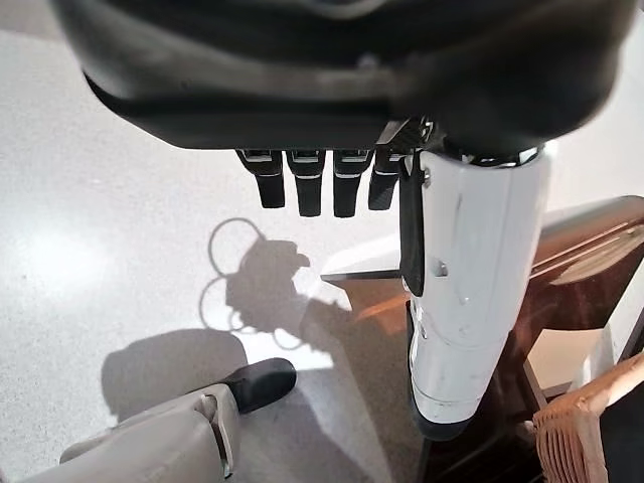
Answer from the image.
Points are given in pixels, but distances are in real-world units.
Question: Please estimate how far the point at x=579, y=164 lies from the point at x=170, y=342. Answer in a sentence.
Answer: It comes to 100.4 cm.

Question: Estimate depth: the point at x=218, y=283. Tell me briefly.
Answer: Approximately 56.1 cm.

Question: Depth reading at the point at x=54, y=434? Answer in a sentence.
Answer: I'd say 46.3 cm.

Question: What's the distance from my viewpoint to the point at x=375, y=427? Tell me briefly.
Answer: 55.2 cm, roughly.

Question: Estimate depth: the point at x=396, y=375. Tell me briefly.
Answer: Estimated at 58.1 cm.

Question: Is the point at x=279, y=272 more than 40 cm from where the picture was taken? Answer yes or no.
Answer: yes

